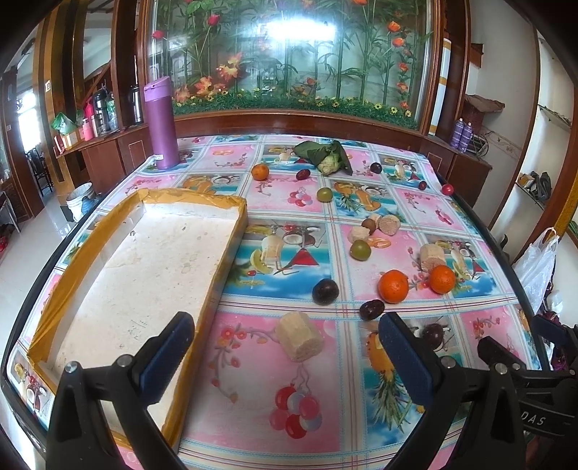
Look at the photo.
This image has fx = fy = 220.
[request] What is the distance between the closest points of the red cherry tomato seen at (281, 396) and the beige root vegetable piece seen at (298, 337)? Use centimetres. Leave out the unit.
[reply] 2.1
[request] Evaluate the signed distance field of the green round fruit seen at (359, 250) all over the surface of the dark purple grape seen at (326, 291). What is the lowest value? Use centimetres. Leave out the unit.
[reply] 6.1
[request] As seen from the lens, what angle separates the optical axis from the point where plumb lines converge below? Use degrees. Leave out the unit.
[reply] 49
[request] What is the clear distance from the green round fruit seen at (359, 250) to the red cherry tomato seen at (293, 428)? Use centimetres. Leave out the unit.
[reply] 18.1
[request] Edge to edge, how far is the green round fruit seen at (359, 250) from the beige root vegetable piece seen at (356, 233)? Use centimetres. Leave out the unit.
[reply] 1.4
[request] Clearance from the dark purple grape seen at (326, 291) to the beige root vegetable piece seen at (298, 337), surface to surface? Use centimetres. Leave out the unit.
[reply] 3.4
